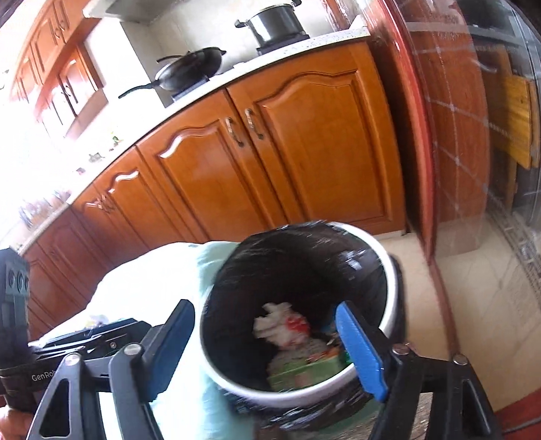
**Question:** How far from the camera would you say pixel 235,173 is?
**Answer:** 808 millimeters

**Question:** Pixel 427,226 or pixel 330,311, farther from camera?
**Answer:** Pixel 427,226

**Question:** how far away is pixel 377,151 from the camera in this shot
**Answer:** 662 millimeters

